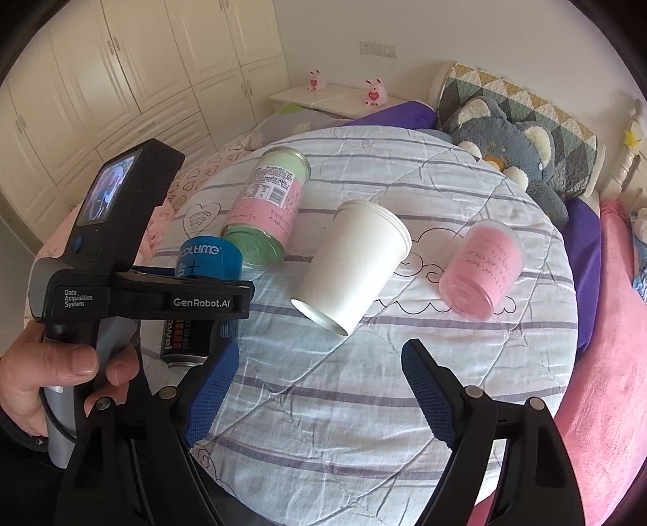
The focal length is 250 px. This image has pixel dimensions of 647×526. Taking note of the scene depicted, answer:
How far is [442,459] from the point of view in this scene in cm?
13.3

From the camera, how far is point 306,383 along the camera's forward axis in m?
0.184

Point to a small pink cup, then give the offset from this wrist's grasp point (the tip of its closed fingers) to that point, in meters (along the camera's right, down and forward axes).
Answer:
(481, 268), offset (0.122, -0.043, 0.032)

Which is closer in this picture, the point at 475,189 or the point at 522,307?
the point at 522,307

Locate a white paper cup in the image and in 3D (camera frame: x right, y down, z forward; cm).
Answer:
(351, 263), at (2.3, -1.0, 17.8)

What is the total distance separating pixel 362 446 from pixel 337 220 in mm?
179

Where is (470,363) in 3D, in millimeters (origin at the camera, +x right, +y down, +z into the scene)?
(126, 71, 171)

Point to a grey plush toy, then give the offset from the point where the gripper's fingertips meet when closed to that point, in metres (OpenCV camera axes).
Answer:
(510,149), offset (0.603, -0.438, 0.406)

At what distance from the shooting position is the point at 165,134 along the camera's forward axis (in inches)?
51.98

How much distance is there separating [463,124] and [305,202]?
2.520 ft

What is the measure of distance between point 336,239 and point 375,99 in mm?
1204

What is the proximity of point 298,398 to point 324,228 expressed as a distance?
176mm

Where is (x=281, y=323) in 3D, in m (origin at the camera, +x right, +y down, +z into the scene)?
(-0.033, 0.041, 0.217)

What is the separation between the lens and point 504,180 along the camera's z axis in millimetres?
287

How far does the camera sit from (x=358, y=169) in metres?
0.325

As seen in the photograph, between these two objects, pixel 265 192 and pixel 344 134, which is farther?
pixel 344 134

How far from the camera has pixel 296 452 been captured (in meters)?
0.153

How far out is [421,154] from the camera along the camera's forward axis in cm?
33.4

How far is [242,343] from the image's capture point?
0.691 ft

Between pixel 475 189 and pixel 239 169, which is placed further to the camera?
pixel 239 169
